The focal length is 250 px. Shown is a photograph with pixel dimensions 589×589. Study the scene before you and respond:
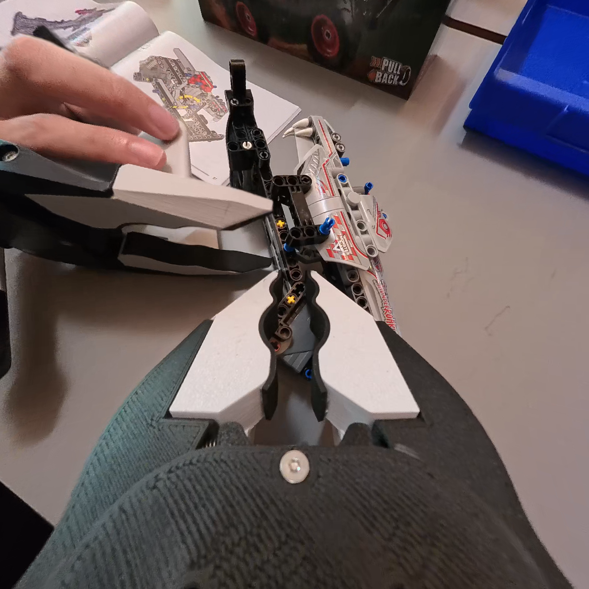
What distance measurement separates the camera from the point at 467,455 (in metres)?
0.06

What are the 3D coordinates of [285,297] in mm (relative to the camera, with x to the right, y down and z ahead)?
(-5, 2, 134)

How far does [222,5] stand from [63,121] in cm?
29.5

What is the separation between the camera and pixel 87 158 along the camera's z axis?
0.356 ft

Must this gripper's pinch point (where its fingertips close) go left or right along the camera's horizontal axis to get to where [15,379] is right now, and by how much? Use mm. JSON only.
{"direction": "left", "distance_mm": 185}

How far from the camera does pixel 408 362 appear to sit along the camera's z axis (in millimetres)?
77

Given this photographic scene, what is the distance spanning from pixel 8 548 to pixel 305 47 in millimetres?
474

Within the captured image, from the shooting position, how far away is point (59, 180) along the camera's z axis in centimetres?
9.5

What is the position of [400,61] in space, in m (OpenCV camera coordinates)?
(0.100, -0.220, 0.234)

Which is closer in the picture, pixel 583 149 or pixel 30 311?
pixel 30 311

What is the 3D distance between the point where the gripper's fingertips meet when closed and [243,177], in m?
0.07

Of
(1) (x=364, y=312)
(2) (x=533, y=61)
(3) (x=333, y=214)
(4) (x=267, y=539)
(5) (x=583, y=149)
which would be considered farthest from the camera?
(2) (x=533, y=61)

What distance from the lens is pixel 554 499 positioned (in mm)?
147

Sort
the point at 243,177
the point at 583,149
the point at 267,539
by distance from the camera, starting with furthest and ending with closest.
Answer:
the point at 583,149, the point at 243,177, the point at 267,539

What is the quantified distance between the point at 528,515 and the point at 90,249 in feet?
0.99

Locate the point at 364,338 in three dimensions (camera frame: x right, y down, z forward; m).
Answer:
(0.024, 0.015, 0.086)

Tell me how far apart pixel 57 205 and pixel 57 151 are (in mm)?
22

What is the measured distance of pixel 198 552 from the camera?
0.04 m

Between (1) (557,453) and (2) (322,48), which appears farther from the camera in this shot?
(2) (322,48)

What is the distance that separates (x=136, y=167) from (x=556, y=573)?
0.533 ft

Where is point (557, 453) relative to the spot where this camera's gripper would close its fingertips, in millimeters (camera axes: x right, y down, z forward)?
(165, 114, 3)

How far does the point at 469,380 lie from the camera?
6.65 inches

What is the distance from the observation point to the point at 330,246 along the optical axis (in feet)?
0.44

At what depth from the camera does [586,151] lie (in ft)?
0.66

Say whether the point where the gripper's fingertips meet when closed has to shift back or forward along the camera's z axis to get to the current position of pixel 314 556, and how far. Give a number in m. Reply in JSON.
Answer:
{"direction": "back", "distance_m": 0.113}

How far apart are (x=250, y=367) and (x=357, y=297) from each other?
78 millimetres

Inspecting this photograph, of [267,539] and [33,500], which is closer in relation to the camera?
[267,539]
